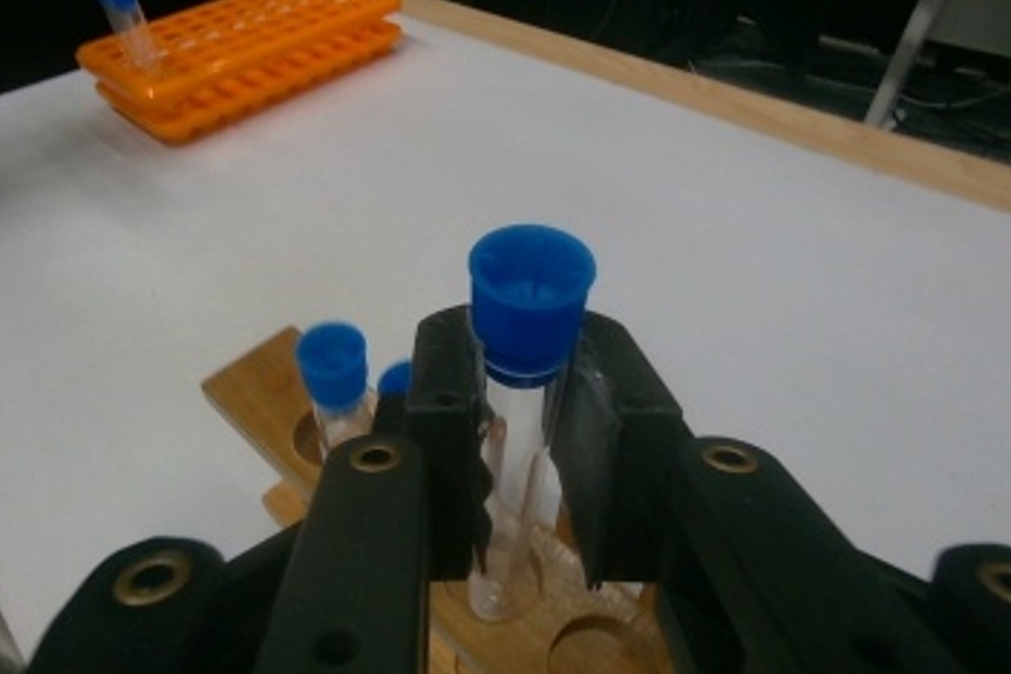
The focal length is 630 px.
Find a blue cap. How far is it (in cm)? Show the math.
Location: (329, 352)
Opposite edges: (332, 324), (332, 407)
Apparent size = 407 - 324 = 83 px
Physical size ≈ 2.0 cm
Distance from the camera = focal length * physical size / apparent size = 630 * 2.0 / 83 = 15.2 cm
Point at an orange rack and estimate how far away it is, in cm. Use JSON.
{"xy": [266, 41], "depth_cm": 47.6}
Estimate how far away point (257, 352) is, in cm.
19.9
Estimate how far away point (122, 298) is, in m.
0.351
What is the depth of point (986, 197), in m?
0.404
